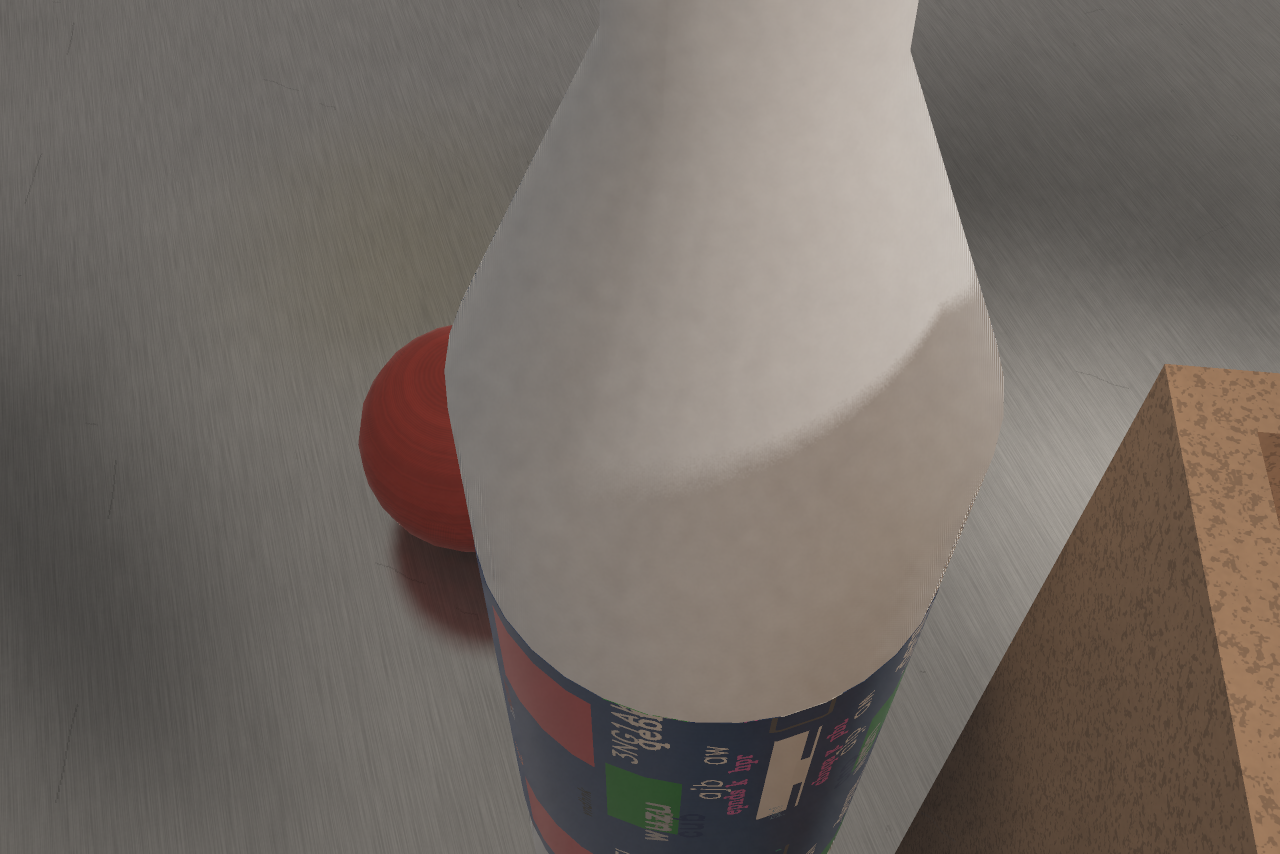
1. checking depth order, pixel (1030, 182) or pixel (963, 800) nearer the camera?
Pixel (963, 800).
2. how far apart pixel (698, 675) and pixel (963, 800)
~6.0 centimeters.
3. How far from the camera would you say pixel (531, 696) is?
~19.9 centimeters.
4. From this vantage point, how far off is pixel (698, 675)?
~16.3 centimeters.
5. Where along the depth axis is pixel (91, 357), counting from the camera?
~40.8 centimeters.
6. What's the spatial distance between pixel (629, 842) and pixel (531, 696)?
~4.4 centimeters.
